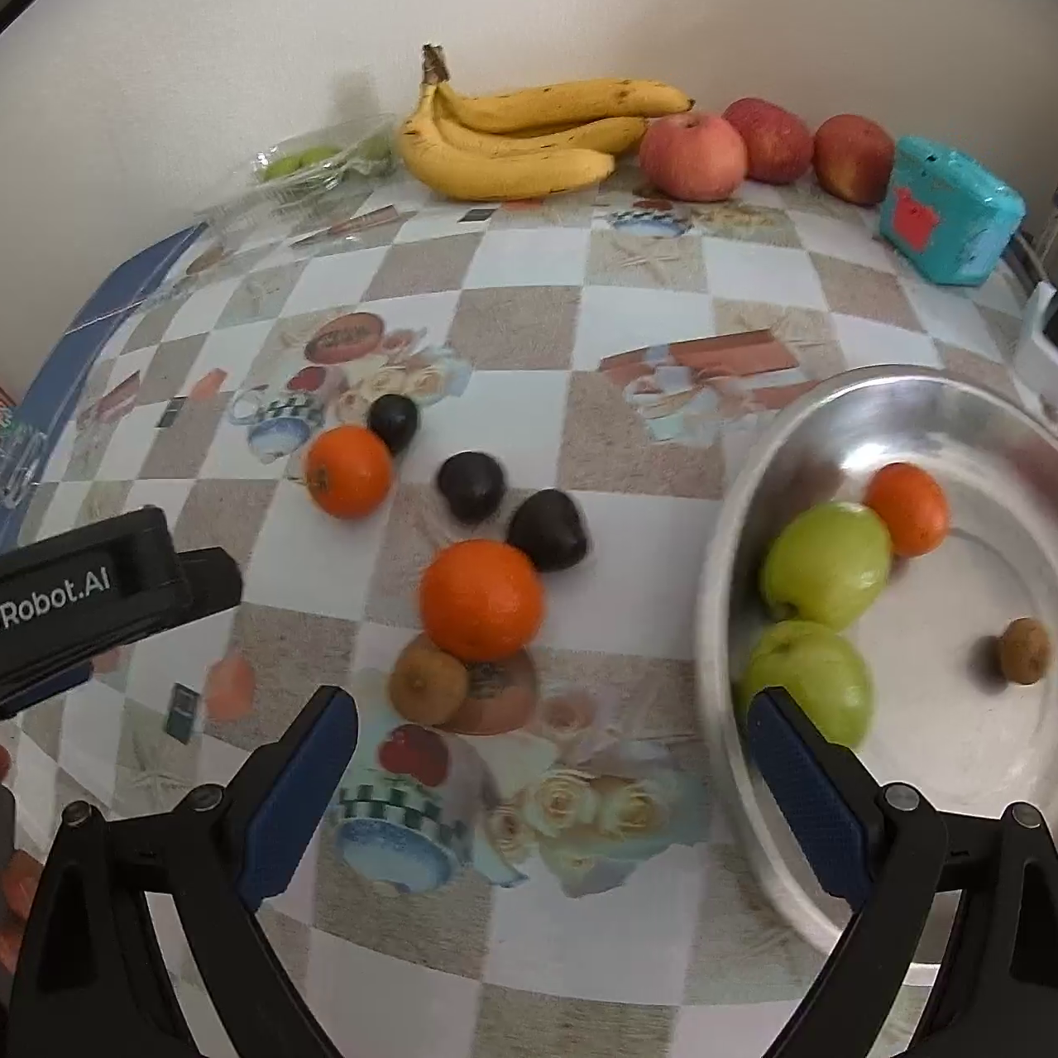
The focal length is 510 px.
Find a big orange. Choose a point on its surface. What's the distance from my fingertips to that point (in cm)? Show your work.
Where the fingertips would meet: at (552, 691), depth ≈ 12.9 cm
Big orange: at (479, 593), depth ≈ 14.8 cm
Ahead = object depth - fingertip depth = 14.8 - 12.9 = 1.9 cm
Right of the fingertips ≈ -2.1 cm
Down from the fingertips ≈ -2.4 cm
Straight-line distance = sqrt(ahead^2 + right^2 + down^2) = sqrt(1.9^2 + (-2.1)^2 + (-2.4)^2) = 3.7 cm
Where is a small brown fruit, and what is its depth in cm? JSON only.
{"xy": [428, 682], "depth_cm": 15.0}
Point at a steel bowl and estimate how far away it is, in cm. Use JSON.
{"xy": [944, 421], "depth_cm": 16.7}
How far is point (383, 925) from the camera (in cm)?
13.6
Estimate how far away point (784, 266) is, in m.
0.238
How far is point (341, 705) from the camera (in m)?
0.103
